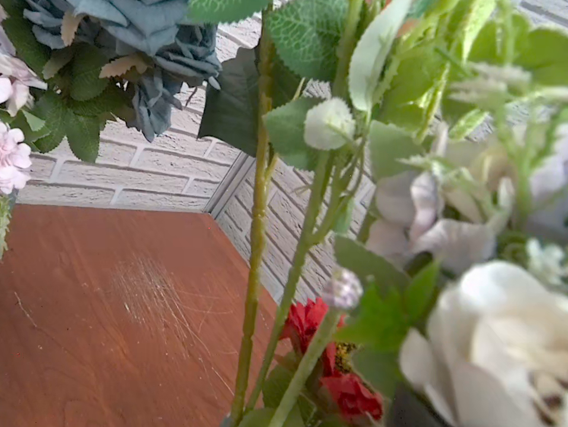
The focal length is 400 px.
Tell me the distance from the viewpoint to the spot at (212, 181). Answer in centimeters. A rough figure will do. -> 90
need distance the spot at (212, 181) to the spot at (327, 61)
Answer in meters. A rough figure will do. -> 0.76
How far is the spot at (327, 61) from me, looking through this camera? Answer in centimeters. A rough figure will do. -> 16
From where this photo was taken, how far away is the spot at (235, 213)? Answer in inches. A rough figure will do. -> 37
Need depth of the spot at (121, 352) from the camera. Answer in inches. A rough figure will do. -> 19
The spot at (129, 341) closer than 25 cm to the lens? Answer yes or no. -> no
